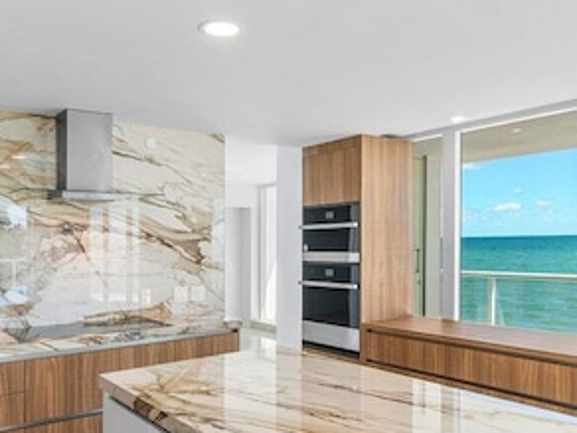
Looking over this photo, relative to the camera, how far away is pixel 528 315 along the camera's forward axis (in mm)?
4676

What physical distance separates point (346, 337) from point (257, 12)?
9.83ft

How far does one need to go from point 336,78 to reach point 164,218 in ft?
6.25

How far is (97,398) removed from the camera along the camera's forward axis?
132 inches

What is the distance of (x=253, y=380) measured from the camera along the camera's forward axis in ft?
7.06

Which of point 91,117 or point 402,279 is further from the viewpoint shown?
point 402,279

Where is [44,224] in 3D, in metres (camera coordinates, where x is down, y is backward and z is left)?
(0.06, -3.85, 1.64)

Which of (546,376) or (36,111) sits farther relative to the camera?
(36,111)

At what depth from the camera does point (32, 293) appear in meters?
3.78

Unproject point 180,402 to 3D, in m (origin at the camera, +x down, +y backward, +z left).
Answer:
(0.61, -1.86, 0.35)

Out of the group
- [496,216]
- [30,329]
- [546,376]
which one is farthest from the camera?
[496,216]

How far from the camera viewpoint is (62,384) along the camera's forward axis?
3.23m

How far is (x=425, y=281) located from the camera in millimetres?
4818

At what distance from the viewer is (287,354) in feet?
8.76

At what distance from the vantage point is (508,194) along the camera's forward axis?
4.47 m

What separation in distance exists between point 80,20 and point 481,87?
7.13 ft

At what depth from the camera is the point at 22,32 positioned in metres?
2.42

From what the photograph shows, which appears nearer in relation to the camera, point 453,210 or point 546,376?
point 546,376

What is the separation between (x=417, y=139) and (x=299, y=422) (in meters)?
3.55

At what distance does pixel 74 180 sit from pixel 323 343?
2.40m

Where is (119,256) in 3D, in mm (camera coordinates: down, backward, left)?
(295, -4180, 1231)

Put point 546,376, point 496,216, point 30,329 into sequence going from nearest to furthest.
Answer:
1. point 546,376
2. point 30,329
3. point 496,216

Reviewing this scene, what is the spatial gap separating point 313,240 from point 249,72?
7.56ft
